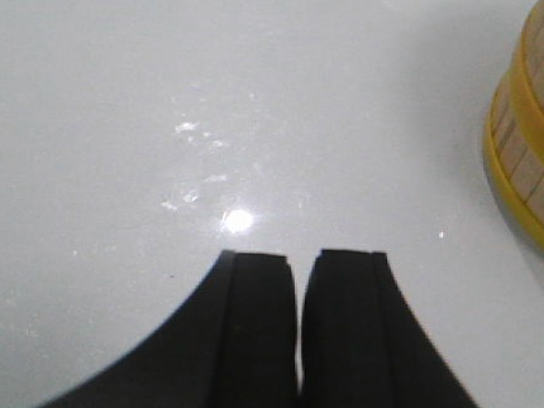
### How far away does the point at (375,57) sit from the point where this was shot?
454 millimeters

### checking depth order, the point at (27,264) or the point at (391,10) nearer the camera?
The point at (27,264)

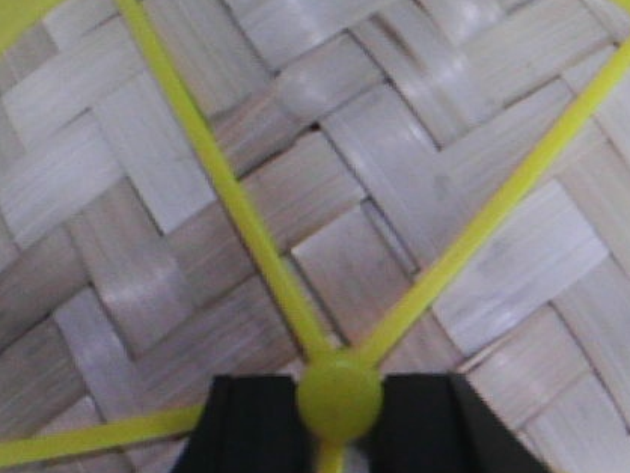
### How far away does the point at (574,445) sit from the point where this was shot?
119 millimeters

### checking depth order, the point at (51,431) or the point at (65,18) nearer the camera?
The point at (51,431)

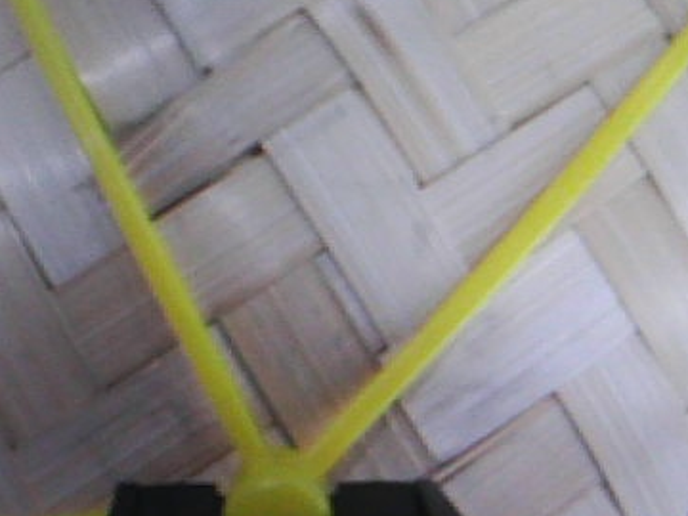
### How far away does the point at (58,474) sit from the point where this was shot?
121 millimeters

